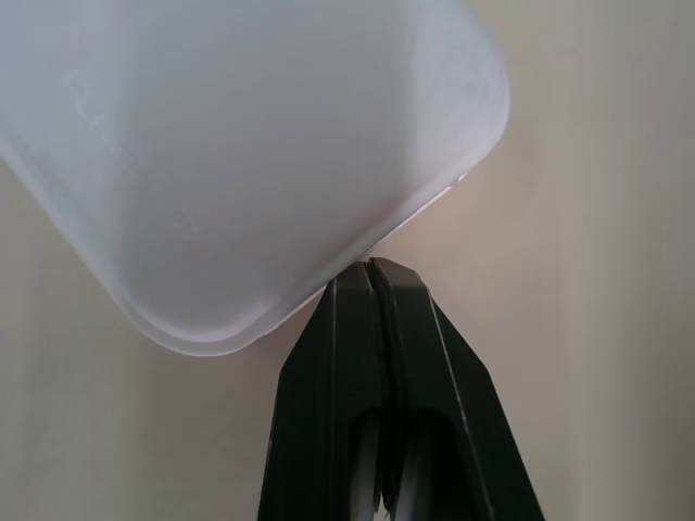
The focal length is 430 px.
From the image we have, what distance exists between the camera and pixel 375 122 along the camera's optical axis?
8.9 centimetres

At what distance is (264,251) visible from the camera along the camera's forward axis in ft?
0.289

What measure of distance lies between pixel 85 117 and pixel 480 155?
0.284 ft

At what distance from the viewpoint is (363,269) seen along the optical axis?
0.074 metres

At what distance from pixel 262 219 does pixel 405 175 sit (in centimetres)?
3.1

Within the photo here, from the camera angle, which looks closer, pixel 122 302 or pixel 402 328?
pixel 402 328

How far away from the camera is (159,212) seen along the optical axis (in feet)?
0.297

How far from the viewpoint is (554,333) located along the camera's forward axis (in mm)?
104

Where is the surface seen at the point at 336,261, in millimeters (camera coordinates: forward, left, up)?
(87, 1, 0)

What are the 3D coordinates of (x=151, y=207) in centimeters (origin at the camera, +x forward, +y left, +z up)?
(9.1, 4.1, 1.1)

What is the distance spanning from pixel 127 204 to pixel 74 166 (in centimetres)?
1.5

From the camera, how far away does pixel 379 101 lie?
8.9 centimetres

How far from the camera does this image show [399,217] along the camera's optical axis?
89mm

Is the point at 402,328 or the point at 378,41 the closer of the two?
the point at 402,328

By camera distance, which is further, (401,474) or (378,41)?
(378,41)

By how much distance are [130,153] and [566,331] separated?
0.110m

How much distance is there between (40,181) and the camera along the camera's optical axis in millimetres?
93

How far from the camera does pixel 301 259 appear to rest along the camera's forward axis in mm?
87

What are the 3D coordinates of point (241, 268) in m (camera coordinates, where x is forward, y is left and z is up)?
(0.088, 0.021, -0.002)
